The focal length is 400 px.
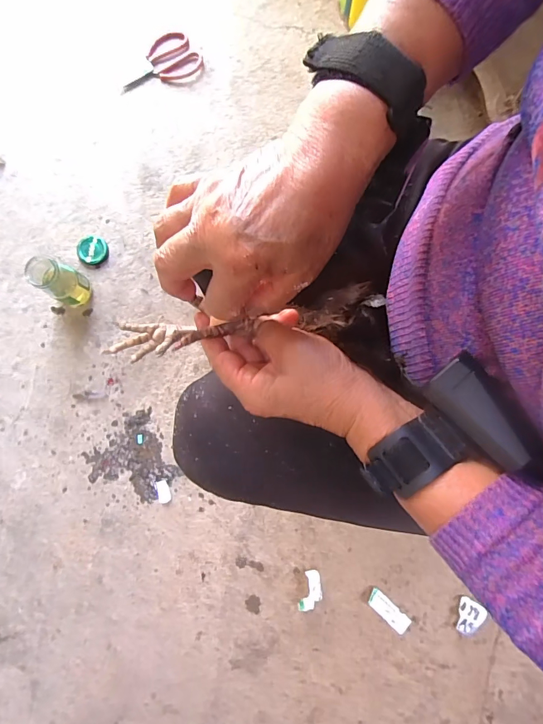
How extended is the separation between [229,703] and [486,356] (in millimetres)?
752

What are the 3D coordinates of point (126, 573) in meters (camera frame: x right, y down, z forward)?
(-0.250, 0.363, 0.685)

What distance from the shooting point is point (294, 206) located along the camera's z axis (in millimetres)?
215

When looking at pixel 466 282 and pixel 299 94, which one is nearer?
pixel 466 282

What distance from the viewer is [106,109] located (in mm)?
784

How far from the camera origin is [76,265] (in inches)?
29.25

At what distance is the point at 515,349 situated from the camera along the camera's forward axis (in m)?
0.21

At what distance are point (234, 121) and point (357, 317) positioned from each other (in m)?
0.66

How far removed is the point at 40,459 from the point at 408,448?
0.67 m

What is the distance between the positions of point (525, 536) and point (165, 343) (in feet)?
1.00

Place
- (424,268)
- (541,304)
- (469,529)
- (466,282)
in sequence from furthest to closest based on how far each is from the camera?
(424,268)
(466,282)
(469,529)
(541,304)

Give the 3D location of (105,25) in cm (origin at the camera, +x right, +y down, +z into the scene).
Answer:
(-32.3, -65.3, 77.2)

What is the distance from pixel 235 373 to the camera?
27.5cm

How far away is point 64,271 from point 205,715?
0.79 metres

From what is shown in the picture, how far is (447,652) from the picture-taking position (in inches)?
27.70

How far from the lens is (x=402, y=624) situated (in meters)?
0.70

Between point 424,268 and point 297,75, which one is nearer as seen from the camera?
point 424,268

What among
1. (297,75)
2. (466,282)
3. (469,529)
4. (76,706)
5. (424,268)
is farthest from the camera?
(297,75)

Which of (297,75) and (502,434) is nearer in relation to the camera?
(502,434)

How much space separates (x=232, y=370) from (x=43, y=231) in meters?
0.65

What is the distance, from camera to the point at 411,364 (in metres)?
0.29

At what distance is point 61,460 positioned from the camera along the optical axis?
696mm

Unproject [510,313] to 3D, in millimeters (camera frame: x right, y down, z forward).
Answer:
(126, -25, 209)
